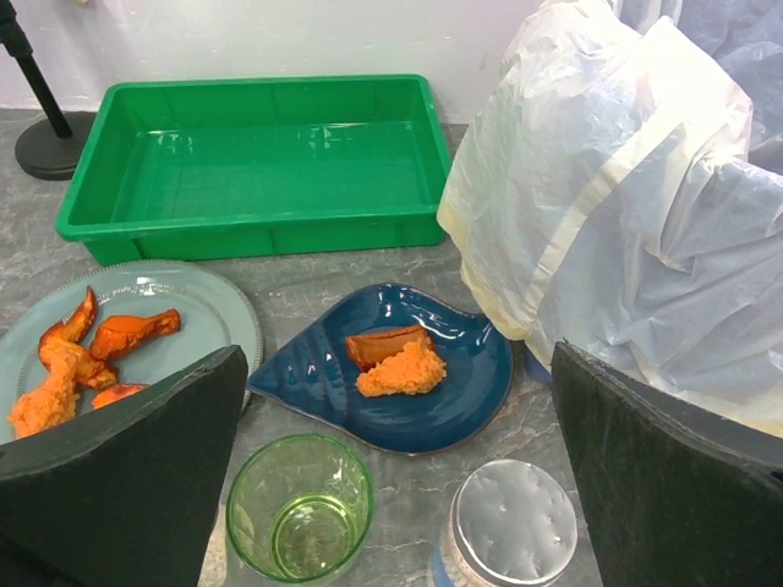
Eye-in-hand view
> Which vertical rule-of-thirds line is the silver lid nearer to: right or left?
Right
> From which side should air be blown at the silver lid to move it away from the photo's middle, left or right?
Left
